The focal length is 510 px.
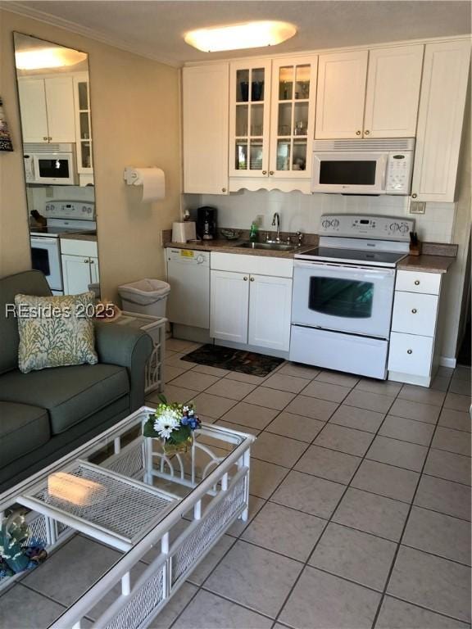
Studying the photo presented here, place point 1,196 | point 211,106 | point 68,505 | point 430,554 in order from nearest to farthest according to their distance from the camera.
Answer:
point 68,505 < point 430,554 < point 1,196 < point 211,106

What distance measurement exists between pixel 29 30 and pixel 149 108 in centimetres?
119

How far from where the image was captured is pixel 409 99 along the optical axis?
139 inches

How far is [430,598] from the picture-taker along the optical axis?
1878 mm

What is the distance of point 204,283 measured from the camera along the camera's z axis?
4.38 m

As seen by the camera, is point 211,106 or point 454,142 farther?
point 211,106

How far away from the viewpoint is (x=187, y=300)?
177 inches

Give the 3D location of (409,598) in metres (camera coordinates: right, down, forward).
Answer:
(0.64, 1.04, 1.88)

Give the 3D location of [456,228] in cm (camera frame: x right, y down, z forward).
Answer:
(167, -65, 386)

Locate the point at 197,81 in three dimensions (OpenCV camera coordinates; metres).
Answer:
(-0.32, -1.93, 4.24)

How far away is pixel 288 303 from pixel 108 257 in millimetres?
1421

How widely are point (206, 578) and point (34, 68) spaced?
2876mm

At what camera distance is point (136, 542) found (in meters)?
1.58

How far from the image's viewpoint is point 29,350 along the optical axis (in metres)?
2.64

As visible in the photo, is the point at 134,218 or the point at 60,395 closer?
the point at 60,395

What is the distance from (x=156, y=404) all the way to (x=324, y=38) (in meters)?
2.68

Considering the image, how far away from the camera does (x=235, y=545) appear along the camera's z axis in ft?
6.98

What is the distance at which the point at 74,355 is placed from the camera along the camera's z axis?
8.87ft

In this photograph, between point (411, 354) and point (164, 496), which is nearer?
point (164, 496)

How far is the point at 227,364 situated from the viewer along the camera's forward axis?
4.09 metres

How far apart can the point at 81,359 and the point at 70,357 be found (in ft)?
0.18

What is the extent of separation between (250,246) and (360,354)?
137 cm

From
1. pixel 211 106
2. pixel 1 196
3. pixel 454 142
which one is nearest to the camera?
pixel 1 196
